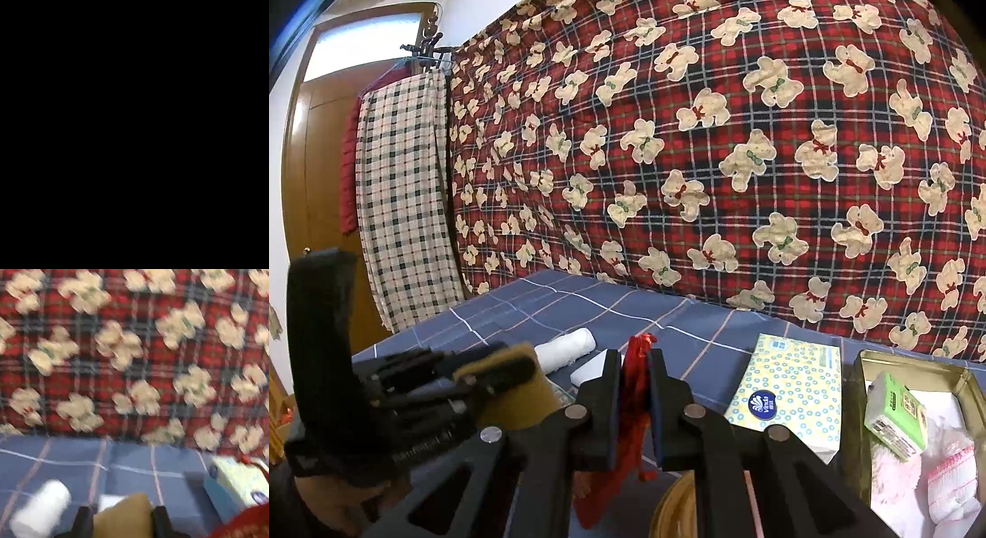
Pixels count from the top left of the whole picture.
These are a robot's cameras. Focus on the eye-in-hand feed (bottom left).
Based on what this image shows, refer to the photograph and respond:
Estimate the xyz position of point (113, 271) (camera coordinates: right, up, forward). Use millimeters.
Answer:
(-29, 208, 339)

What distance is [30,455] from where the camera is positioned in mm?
341

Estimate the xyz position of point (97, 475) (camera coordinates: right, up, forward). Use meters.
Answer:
(-0.049, -0.097, 0.315)

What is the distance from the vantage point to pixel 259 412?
44.7 centimetres

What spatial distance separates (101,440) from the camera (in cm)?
42.6

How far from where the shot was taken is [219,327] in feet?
1.25

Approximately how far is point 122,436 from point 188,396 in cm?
13.6

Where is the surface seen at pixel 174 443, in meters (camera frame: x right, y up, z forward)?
(0.076, -0.075, 0.450)

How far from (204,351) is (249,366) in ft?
0.31

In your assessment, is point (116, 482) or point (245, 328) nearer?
point (116, 482)

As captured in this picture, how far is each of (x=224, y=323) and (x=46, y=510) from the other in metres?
0.38

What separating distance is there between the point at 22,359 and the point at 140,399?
8.06 inches

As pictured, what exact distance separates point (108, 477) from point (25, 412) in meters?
0.20

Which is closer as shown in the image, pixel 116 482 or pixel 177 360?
pixel 116 482

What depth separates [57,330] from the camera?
0.35m

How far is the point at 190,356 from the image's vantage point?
39.2 centimetres

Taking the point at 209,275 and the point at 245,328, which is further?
the point at 245,328

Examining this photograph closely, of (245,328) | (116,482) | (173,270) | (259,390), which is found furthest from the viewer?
(259,390)

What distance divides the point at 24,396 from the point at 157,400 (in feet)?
0.74

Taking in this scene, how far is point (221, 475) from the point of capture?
0.28m

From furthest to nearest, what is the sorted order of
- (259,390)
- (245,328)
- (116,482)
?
(259,390)
(245,328)
(116,482)

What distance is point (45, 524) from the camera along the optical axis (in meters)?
0.19

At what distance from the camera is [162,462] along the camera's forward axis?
387mm
